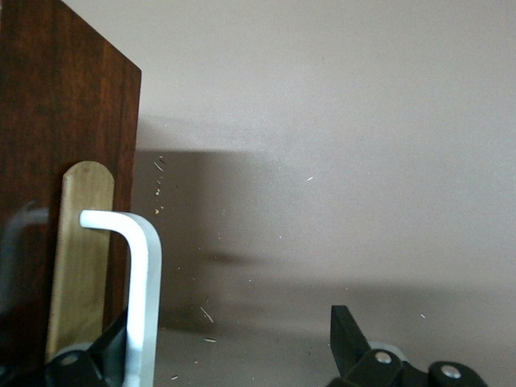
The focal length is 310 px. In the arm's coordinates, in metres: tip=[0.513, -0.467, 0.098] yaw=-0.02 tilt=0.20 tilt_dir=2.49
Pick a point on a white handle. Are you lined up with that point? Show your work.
White handle: at (142, 237)
Spot straight below the gripper: (269, 271)
Error right in the image: about -0.029 m
Error up in the image: about 0.045 m
Image right, in the arm's axes = (cos(yaw), sin(yaw)) = (cos(-0.02), sin(-0.02)) = (1.000, -0.020)
Image up, in the arm's axes = (-sin(yaw), cos(yaw)) = (0.020, 1.000)
Move = error right * image right + error up * image up = -0.029 * (1.000, -0.020) + 0.045 * (0.020, 1.000) = (-0.028, 0.046) m
Target = tip + move = (0.513, -0.467) + (-0.028, 0.046) = (0.485, -0.421) m
Distance to move = sqrt((-0.028)^2 + 0.046^2) = 0.054 m
Lined up (within 0.02 m)? 0.054 >= 0.02, so no
